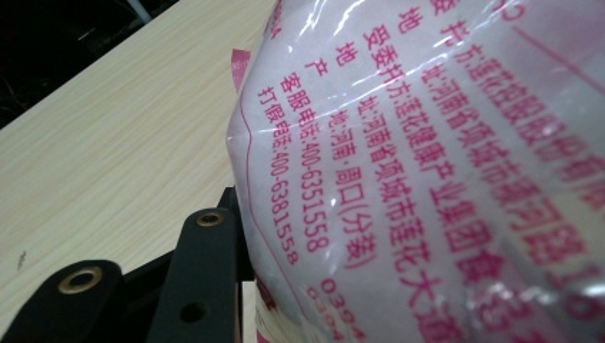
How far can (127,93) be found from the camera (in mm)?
328

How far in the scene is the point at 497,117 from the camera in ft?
0.211

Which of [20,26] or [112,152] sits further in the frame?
[20,26]

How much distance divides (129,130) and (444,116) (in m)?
0.301

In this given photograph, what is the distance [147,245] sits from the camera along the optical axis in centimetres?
22.1

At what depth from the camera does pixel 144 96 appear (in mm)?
316

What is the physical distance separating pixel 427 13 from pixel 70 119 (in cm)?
38.4

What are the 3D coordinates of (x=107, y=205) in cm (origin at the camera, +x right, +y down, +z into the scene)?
(-16.0, 2.7, 25.3)

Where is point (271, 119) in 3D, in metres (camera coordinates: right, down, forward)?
(-0.009, -0.016, 0.094)

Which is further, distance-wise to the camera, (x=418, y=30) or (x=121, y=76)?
(x=121, y=76)

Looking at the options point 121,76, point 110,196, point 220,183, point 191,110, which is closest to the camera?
point 220,183

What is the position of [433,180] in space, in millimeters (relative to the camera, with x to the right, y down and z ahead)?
(27, 2, 63)

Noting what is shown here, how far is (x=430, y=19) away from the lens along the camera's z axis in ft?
0.261

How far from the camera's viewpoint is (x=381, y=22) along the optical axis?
0.084m

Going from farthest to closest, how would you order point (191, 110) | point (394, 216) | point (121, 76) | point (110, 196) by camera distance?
point (121, 76)
point (191, 110)
point (110, 196)
point (394, 216)

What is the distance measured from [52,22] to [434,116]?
1570mm

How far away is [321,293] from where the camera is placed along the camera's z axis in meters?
0.064

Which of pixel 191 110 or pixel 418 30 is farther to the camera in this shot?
pixel 191 110

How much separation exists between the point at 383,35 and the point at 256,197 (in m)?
0.056

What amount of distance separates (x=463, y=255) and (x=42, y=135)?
0.427 meters

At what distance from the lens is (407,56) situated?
81mm

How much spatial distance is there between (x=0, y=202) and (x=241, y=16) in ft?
0.995

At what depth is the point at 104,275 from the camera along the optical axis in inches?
2.51
